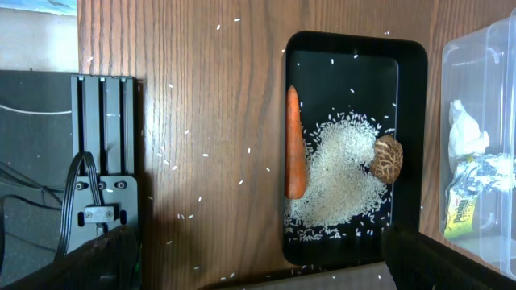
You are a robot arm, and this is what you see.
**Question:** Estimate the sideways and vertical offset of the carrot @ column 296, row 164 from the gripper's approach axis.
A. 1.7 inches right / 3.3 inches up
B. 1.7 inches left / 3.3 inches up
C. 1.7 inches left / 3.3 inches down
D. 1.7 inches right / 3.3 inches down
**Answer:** D. 1.7 inches right / 3.3 inches down

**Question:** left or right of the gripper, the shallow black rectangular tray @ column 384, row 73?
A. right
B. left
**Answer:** A. right

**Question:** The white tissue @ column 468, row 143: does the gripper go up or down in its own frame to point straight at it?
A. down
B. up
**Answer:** A. down

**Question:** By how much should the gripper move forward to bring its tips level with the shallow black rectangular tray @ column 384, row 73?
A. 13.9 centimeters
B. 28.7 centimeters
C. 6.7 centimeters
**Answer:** B. 28.7 centimeters

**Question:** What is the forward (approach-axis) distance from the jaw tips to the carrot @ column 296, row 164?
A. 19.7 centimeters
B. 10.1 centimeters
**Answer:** A. 19.7 centimeters

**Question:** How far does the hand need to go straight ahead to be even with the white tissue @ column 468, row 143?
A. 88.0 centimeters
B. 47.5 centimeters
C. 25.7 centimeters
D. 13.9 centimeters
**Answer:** C. 25.7 centimeters

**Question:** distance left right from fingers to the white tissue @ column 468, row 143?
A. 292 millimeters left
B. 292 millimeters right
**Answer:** B. 292 millimeters right

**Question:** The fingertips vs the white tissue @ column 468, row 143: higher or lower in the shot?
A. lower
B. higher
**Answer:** A. lower

